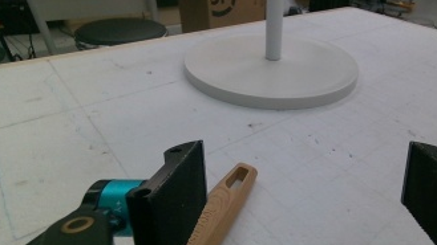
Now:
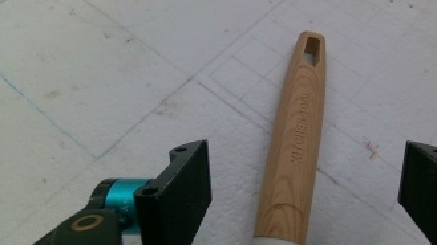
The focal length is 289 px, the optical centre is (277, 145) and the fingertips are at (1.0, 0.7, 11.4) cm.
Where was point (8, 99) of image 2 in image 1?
out of view
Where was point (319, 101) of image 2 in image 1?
[221, 218]
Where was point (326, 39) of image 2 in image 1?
[258, 171]
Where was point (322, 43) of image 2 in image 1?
[250, 172]
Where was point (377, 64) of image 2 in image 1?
[303, 198]
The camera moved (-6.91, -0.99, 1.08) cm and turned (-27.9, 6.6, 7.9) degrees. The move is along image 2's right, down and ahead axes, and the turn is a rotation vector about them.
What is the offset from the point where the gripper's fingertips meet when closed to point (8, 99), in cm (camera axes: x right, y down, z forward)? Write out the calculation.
Same point in image 1: out of view, so can't triangulate
Depth by eye ~ 14.8 cm
Right of the camera = (x - centre x) * depth / focal length = (8 - 277) * 14.8 / 289 = -13.8 cm
Down from the camera = (y - centre y) * depth / focal length = (99 - 145) * 14.8 / 289 = -2.4 cm
Offset = (right, down, depth) - fingertips = (-13.8, -2.4, 14.8) - (1.0, 0.7, 11.4) = (-14.8, -3.1, 3.4) cm
Between the fingers? no
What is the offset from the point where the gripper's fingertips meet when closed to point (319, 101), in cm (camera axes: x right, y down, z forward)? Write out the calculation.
Same point in image 1: (221, 218)
Lens distortion: small
Corrected for the turn = (221, 218) rotated by (27.9, -6.6, -7.9) degrees = (187, 84)
Parallax in x = 187 - 319 = -132 px
Pixels from centre = 187 - 277 = -90 px
Depth = (focal length * move right - pixels from centre * move ahead) / parallax = (289 * (-6.91) - (-90) * 1.08) / (-132) = (-1996.99 - (-97.2)) / (-132) = -1899.79 / (-132) = 14.4 cm
Right of the camera = (x - centre x) * depth / focal length = (319 - 277) * 14.4 / 289 = 2.1 cm
Down from the camera = (y - centre y) * depth / focal length = (101 - 145) * 14.4 / 289 = -2.2 cm
Offset = (right, down, depth) - fingertips = (2.1, -2.2, 14.4) - (1.0, 0.7, 11.4) = (1.1, -2.9, 3.0) cm
Between the fingers? no
